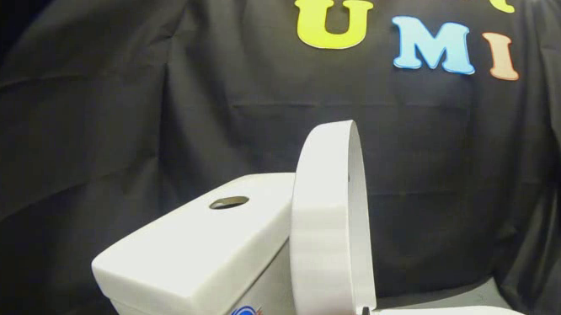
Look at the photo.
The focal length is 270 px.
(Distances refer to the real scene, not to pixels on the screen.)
the point at (260, 226) / the point at (515, 67) distance: 1406 mm
distance from the point at (365, 128) to the point at (436, 14): 749 mm
distance from the point at (295, 34) to the point at (184, 134): 612 mm
the point at (211, 73) z distance from camera: 1031 mm
camera range to the point at (515, 67): 885 mm
depth at the point at (260, 226): 255 mm
